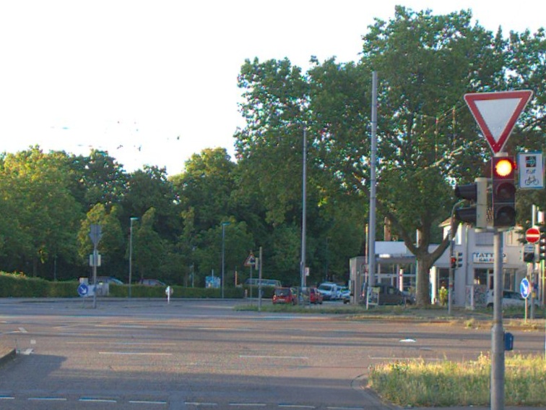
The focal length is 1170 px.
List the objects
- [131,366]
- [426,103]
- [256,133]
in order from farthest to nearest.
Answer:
[256,133]
[426,103]
[131,366]

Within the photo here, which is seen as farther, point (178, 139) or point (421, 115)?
point (421, 115)

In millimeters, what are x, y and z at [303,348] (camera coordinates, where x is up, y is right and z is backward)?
(-3202, 714, -27283)

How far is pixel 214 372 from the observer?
810 inches

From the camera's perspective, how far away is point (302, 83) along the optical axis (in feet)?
225

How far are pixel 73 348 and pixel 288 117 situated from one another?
158 ft

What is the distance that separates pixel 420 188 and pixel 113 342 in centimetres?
3835

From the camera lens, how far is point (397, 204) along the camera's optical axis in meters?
64.3

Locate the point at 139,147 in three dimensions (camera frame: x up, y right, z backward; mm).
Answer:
(1910, -4634, -40276)

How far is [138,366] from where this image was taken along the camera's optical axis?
2155 cm

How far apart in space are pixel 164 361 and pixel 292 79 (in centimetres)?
4743

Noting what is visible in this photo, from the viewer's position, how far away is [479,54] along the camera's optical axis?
69780mm

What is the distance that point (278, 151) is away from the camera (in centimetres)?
6618

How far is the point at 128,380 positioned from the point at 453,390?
5.13 metres

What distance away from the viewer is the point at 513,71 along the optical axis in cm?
7015

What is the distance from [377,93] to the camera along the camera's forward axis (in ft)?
213

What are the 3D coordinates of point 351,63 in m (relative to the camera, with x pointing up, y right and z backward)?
(8.14, 4.73, -72.31)

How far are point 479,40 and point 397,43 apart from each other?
24.8 feet

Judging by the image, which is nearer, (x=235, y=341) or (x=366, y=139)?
(x=235, y=341)

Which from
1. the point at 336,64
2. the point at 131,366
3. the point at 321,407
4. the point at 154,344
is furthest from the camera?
the point at 336,64

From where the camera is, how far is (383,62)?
209 feet

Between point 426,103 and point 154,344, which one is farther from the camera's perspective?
point 426,103

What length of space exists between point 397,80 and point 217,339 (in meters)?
36.4
